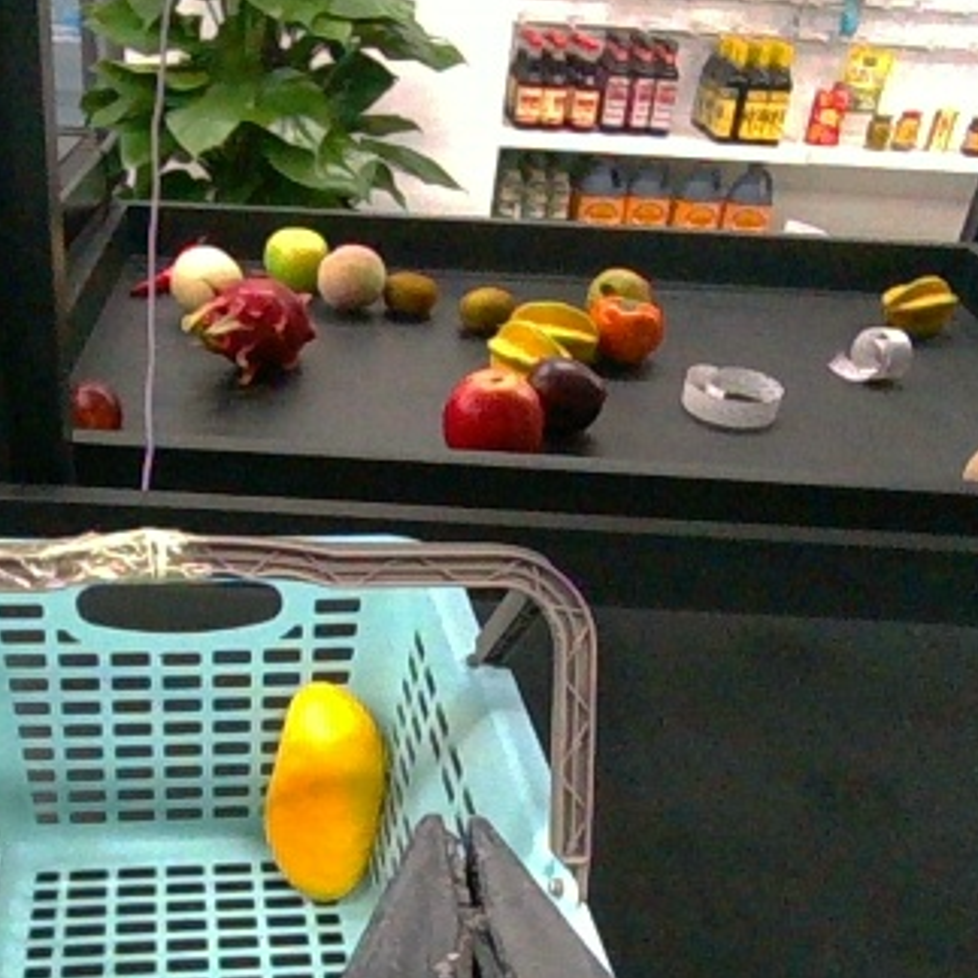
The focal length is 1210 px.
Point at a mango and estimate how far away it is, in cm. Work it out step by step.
Pixel: (328, 785)
Edge pixels: (303, 894), (350, 694)
Span in the image = sqrt((350 - 303)^2 + (894 - 694)^2) = 205 px
Real span ≈ 11.9 cm
Distance = focal length * real span / span in the image = 1210 * 11.9 / 205 = 70.2 cm
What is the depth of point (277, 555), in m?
0.427
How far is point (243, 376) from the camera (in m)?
1.351
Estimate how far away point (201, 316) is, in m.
1.296
